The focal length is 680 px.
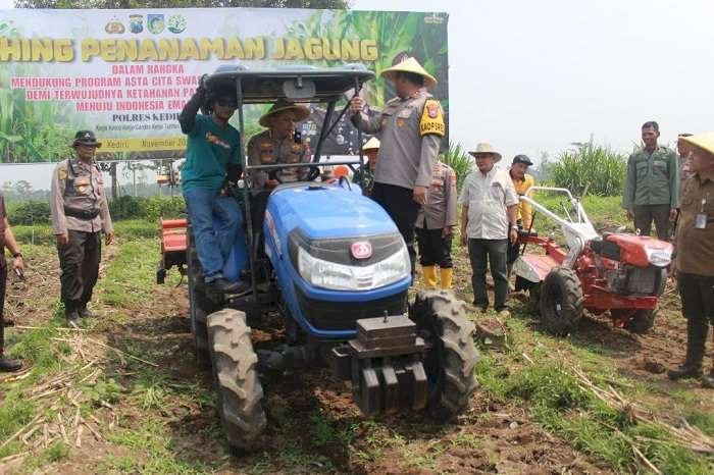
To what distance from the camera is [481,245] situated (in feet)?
23.6

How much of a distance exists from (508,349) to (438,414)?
1.59 metres

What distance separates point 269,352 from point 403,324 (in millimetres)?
935

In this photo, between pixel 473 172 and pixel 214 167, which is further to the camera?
pixel 473 172

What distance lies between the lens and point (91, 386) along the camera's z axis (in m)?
4.79

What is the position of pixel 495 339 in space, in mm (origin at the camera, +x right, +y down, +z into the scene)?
(1182, 877, 5828)

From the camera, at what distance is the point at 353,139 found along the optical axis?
13648 mm

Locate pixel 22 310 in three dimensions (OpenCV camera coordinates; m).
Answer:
(-3.57, 0.78, 7.28)

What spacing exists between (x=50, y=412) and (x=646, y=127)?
7242 mm

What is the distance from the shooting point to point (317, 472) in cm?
383

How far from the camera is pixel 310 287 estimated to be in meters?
3.80

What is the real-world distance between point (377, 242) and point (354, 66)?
1.52 meters

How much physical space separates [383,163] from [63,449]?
3.09 m

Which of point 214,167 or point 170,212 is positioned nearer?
point 214,167

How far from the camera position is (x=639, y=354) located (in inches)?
235

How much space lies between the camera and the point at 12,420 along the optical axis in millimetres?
4289

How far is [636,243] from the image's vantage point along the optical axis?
606cm

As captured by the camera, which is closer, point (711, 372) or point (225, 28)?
point (711, 372)

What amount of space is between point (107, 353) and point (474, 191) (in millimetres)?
3970

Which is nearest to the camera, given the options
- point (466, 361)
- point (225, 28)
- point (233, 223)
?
point (466, 361)

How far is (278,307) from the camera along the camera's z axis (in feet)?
15.4

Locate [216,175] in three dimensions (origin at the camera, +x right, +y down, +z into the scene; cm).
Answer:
(-106, -47, 516)

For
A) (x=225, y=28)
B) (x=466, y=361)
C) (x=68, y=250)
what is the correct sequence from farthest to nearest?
(x=225, y=28) → (x=68, y=250) → (x=466, y=361)
